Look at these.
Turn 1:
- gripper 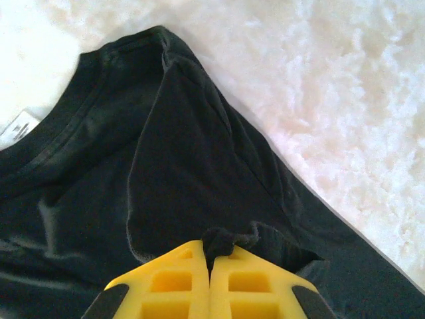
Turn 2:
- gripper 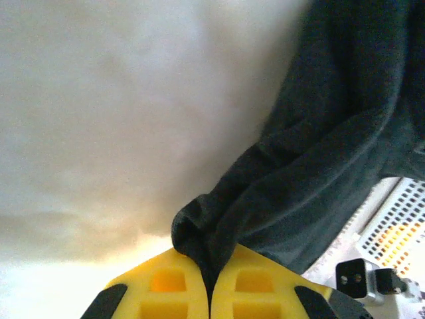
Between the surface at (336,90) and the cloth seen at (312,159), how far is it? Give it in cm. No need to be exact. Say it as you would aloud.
three centimetres
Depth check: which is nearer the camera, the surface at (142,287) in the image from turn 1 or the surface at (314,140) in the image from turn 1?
the surface at (142,287) in the image from turn 1
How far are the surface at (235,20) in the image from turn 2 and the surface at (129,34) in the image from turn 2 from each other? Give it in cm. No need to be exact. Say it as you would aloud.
three centimetres
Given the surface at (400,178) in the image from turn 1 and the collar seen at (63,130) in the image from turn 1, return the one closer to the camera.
the collar seen at (63,130) in the image from turn 1
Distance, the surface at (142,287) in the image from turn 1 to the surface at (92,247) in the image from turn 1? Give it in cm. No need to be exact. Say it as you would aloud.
eighteen centimetres
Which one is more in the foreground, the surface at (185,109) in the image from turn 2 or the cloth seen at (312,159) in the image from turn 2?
the surface at (185,109) in the image from turn 2
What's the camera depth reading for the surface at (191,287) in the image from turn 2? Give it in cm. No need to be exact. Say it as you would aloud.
six centimetres
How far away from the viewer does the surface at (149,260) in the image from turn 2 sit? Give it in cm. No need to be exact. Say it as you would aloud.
eight centimetres
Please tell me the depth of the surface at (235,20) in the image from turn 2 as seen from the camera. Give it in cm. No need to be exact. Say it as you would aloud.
seven centimetres
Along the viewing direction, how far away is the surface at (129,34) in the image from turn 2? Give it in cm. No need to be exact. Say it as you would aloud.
six centimetres
